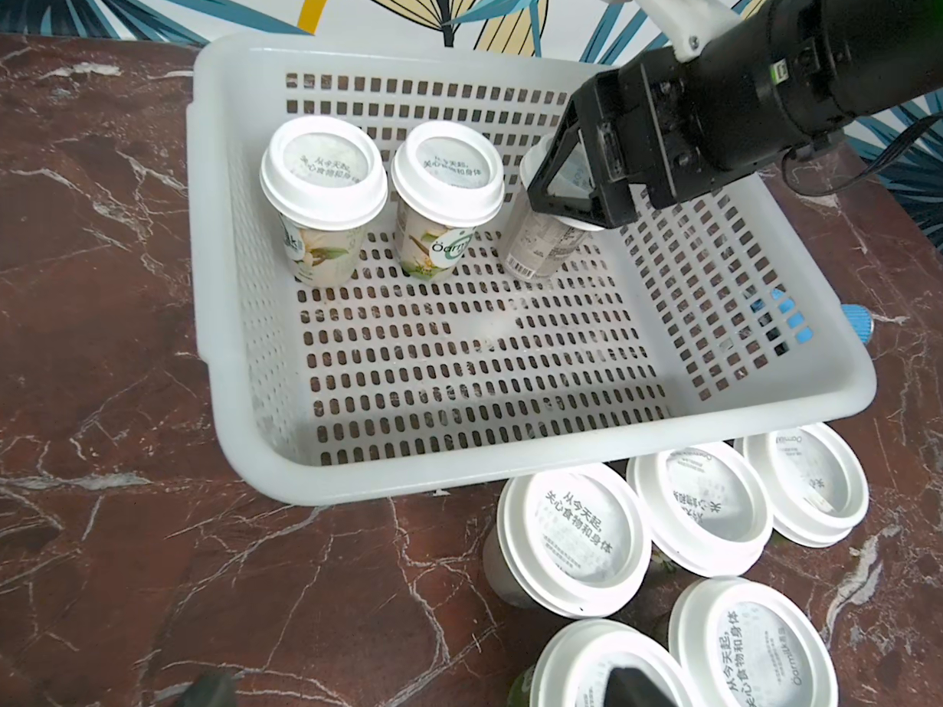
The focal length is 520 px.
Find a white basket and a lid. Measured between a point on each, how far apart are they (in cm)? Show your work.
White basket: at (386, 386), depth ≈ 32.8 cm
Lid: at (325, 181), depth ≈ 30.2 cm
Gap in the image plane ≈ 11.7 cm
Depth gap = 32.8 - 30.2 = 2.6 cm
Distance = √(gap in the image plane² + depth gap²) = √(11.7² + 2.6²) = 12.0 cm
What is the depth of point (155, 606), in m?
0.253
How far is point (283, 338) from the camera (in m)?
0.319
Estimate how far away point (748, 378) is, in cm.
34.0
